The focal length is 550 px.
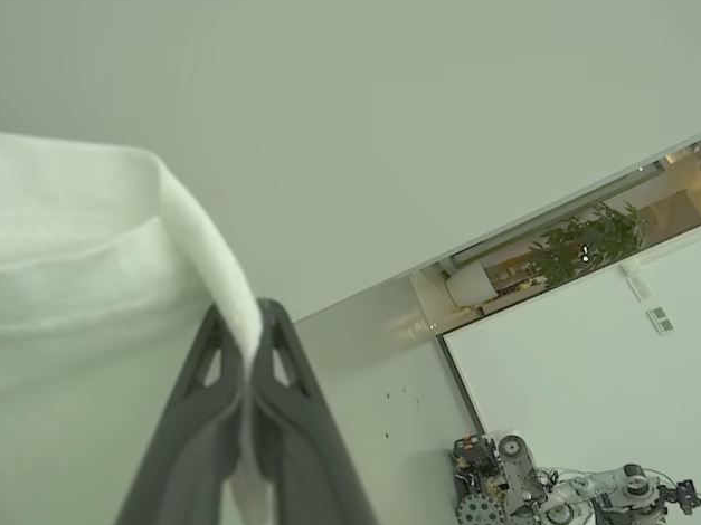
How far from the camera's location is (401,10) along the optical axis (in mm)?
565

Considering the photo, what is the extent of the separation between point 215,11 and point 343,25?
13.1 cm

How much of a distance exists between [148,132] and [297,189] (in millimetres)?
238

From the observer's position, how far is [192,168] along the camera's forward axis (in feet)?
2.10

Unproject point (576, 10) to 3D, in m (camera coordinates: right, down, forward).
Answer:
(0.235, -0.268, 0.647)

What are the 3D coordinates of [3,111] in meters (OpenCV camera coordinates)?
(-0.334, -0.151, 0.479)

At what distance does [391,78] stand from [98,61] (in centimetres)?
31.9

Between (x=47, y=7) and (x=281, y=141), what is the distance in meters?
0.30

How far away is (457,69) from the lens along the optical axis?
26.13 inches

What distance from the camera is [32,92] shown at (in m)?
0.47

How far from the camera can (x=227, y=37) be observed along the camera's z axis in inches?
20.16

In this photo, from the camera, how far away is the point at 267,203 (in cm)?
75.4

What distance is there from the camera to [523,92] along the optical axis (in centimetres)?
73.6

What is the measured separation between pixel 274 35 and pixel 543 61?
0.34 metres

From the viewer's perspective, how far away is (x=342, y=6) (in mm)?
534

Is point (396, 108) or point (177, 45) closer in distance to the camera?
point (177, 45)

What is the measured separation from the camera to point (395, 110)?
68.3cm

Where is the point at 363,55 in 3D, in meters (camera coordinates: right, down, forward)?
(0.012, -0.218, 0.596)

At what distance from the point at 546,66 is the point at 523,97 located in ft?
0.15
